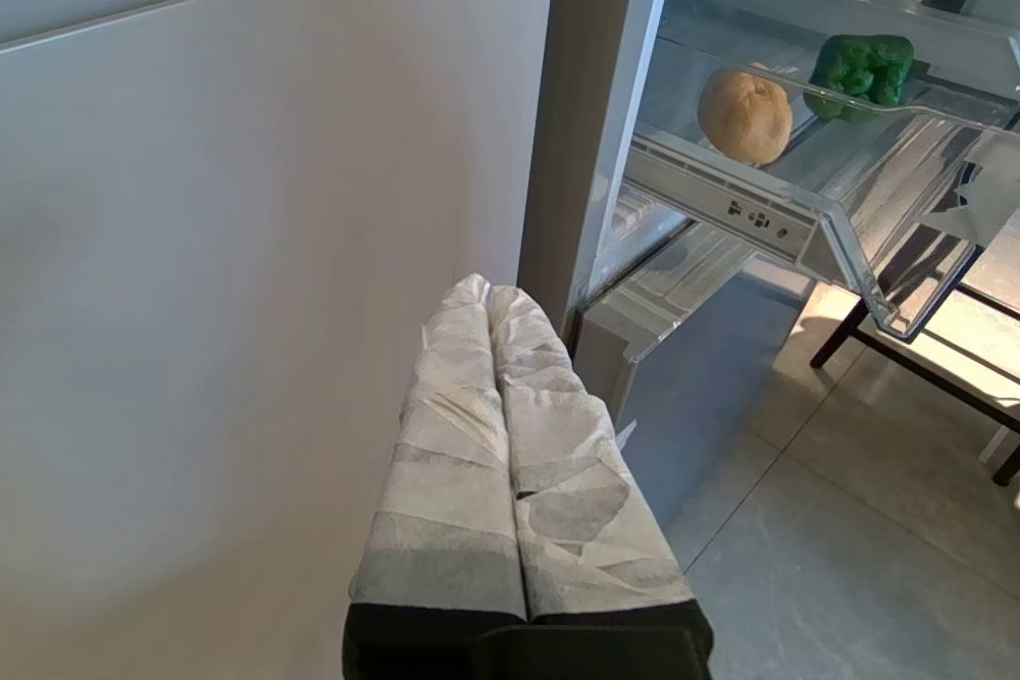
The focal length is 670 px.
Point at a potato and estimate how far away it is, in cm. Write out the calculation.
Location: (745, 116)
Endpoints: (698, 102), (789, 132)
Apparent span = √((789 - 698)² + (132 - 102)²) = 96 px
Physical span ≈ 8.1 cm
Depth = focal length × physical span / apparent span = 670 × 8.1 / 96 = 56.5 cm
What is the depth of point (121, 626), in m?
0.374
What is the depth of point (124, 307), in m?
0.267
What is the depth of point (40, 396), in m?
0.261
